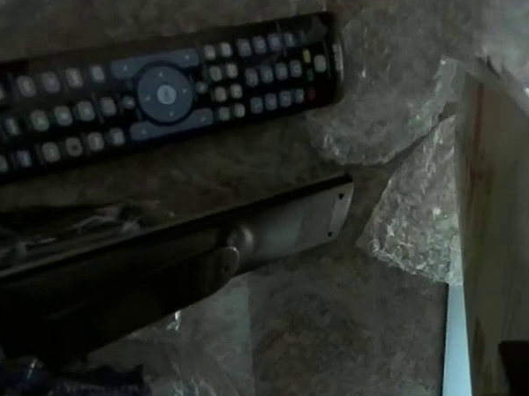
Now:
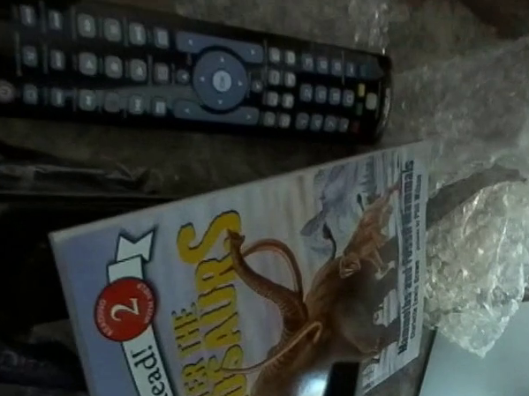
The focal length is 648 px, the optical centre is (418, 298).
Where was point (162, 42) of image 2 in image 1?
[99, 78]
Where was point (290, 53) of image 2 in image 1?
[224, 45]
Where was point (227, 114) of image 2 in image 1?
[182, 122]
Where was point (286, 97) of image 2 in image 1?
[233, 88]
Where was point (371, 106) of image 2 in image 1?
[321, 68]
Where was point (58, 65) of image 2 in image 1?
[14, 131]
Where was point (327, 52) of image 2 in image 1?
[261, 31]
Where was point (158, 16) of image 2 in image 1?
[89, 53]
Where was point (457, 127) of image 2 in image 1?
[420, 52]
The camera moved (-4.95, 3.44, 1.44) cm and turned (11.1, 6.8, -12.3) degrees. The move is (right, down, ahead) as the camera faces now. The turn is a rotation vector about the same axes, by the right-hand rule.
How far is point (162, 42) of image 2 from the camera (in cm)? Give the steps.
Same point in image 1: (99, 78)
Lens distortion: small
Corrected for the turn = (99, 78) rotated by (-11.1, -6.8, 12.3) degrees = (62, 131)
Parallax in x = 62 - 162 = -100 px
Pixels from centre = 62 - 418 = -356 px
Depth = (focal length * move right - pixels from centre * move ahead) / parallax = (648 * (-4.95) - (-356) * 1.44) / (-100) = (-3207.6 - (-512.64)) / (-100) = -2694.96 / (-100) = 26.9 cm
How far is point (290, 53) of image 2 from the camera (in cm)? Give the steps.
Same point in image 1: (224, 45)
Lens distortion: small
Corrected for the turn = (224, 45) rotated by (-11.1, -6.8, 12.3) degrees = (197, 132)
Parallax in x = 197 - 290 = -93 px
Pixels from centre = 197 - 418 = -221 px
Depth = (focal length * move right - pixels from centre * move ahead) / parallax = (648 * (-4.95) - (-221) * 1.44) / (-93) = (-3207.6 - (-318.24)) / (-93) = -2889.36 / (-93) = 31.1 cm
